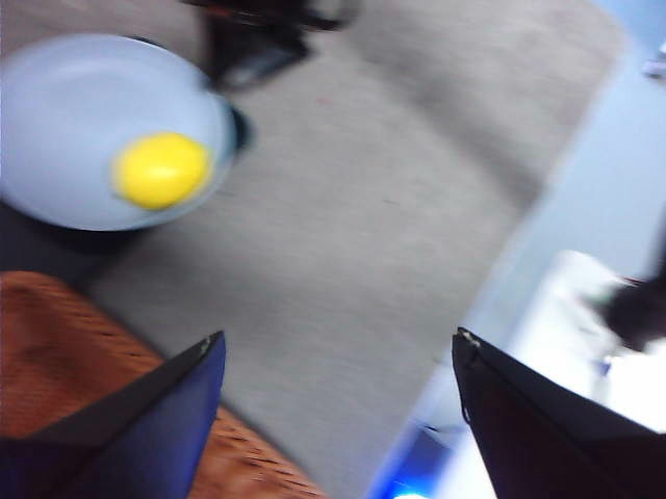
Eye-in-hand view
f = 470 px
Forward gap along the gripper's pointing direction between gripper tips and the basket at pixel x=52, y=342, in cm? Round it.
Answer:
Approximately 19 cm.
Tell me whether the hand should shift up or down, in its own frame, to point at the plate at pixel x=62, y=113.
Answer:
Up.
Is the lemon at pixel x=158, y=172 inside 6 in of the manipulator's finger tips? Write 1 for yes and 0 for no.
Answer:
0
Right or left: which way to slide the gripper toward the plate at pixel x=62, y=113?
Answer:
Left.
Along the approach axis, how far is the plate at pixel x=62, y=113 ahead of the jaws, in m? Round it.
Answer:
Approximately 0.35 m.
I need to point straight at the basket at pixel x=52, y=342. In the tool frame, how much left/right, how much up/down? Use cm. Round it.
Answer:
Left: 21 cm; down: 12 cm.
